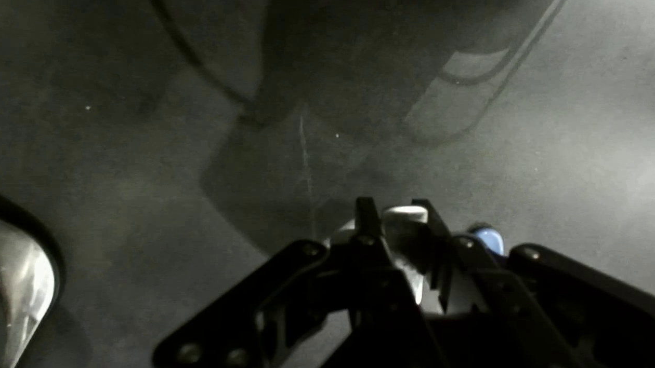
Operator: Estimate the distance from the camera to the point at column 316, row 315. (in m)
Robot: About 0.120 m
Operator: depth of the point at column 278, row 173
(in m)
Robot: About 0.199 m
Operator: Measure the point at column 278, row 173 to the point at column 316, row 315, straight line. (in m)
Robot: About 0.095 m
Operator: How far into the scene is the point at column 197, row 148, counting from the camera? (in m)
Robot: About 0.198 m
Operator: how far apart the point at column 389, row 29 and the point at column 184, row 141
(in m)
Robot: About 0.117 m
Operator: What is the distance between the camera and the point at column 406, row 192? (in m)
Robot: About 0.200 m
